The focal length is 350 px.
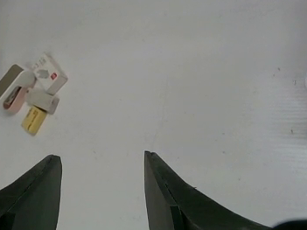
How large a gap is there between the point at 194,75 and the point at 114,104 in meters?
0.10

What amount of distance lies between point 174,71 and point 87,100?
0.379 feet

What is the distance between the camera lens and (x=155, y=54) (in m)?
0.39

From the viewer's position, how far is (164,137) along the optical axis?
0.36m

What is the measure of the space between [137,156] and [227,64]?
0.13 m

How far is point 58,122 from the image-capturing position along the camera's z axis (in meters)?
0.43

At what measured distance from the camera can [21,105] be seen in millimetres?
467

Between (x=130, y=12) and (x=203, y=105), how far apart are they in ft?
0.52

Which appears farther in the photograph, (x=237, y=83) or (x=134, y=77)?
(x=134, y=77)

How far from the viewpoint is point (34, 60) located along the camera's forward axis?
48.1 centimetres

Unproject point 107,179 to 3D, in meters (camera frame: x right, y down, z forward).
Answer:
(-0.051, 0.071, 0.376)

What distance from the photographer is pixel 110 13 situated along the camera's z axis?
0.44 m

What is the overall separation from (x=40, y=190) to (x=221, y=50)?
0.953 ft

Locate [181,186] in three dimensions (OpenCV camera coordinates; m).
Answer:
(0.008, 0.021, 0.105)

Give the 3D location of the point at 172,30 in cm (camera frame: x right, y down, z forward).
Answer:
(2.1, -9.4, 39.0)

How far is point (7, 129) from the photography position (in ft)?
1.54

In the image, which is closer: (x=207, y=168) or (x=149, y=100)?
(x=207, y=168)

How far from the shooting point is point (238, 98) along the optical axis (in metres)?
0.34

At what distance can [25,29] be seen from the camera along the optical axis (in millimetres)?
510

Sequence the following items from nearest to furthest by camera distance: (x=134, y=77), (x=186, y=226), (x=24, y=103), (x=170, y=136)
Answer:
(x=186, y=226) → (x=170, y=136) → (x=134, y=77) → (x=24, y=103)

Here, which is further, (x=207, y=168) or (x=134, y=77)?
(x=134, y=77)

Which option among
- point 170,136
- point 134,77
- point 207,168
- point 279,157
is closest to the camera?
point 279,157

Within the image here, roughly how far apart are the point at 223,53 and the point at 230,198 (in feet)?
0.46
